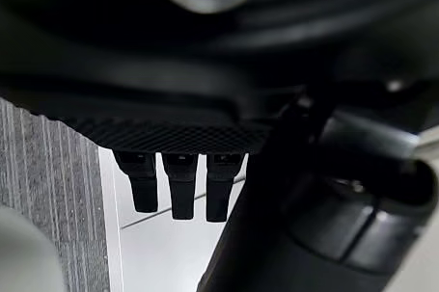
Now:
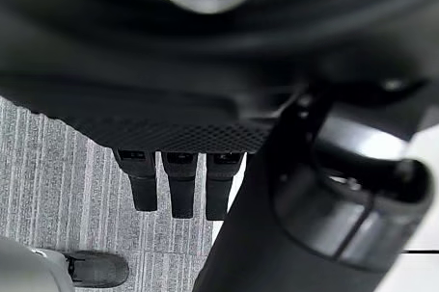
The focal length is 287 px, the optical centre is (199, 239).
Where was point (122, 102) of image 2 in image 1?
on the gripper
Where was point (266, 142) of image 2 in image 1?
on the gripper
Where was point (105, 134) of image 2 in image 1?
on the gripper
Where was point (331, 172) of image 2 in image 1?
on the gripper
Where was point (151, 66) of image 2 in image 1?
on the gripper
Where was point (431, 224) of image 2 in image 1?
hidden
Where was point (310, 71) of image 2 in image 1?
on the gripper
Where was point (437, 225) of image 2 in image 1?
hidden
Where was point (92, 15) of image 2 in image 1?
on the gripper
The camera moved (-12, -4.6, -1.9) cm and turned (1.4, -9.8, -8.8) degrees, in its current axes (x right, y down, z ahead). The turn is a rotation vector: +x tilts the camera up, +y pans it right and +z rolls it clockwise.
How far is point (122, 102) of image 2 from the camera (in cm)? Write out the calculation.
Match in image 1: it moves with the camera, so can't triangulate
Depth by eye ≈ 5.2 cm
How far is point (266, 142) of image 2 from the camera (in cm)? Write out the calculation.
Match in image 1: it moves with the camera, so can't triangulate
Depth by eye ≈ 4.4 cm
